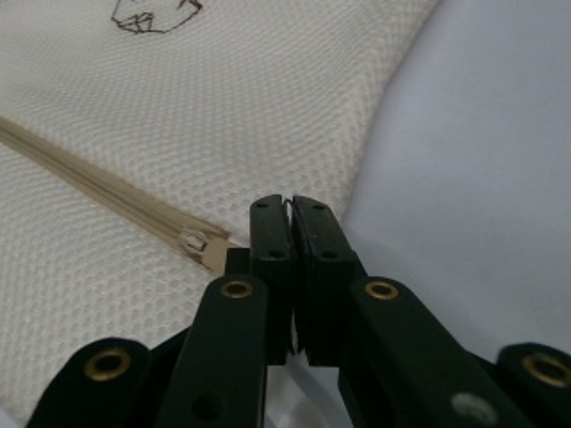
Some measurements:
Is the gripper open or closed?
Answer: Closed, or very nearly.
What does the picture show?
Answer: A black gripper is held over a white mesh fabric item with a beige zipper, lying on a plain pale surface.
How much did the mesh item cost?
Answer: I can't tell its price from the photo.
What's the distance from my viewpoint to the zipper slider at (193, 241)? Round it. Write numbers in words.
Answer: twelve centimetres
